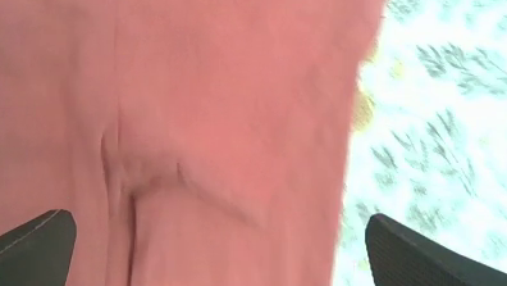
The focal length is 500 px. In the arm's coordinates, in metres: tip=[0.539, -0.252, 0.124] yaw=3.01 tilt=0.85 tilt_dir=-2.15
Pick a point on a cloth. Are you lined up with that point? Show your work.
Cloth: at (135, 32)
Where the gripper would land, going straight down: (120, 170)
Error right in the picture ≈ 0.008 m
Error up in the picture ≈ 0.068 m
Picture right, in the arm's axes = (cos(yaw), sin(yaw)) = (cos(3.01), sin(3.01)) = (-0.991, 0.131)
Picture up, in the arm's axes = (-sin(yaw), cos(yaw)) = (-0.131, -0.991)
Move = error right · picture right + error up · picture up = 0.008 · (-0.991, 0.131) + 0.068 · (-0.131, -0.991) = (-0.017, -0.066) m
Goal = tip + move = (0.539, -0.252) + (-0.017, -0.066) = (0.522, -0.318) m
Distance to move = √((-0.017)² + (-0.066)²) = 0.068 m
Lined up (within 0.02 m)? 0.068 ≥ 0.02, so no
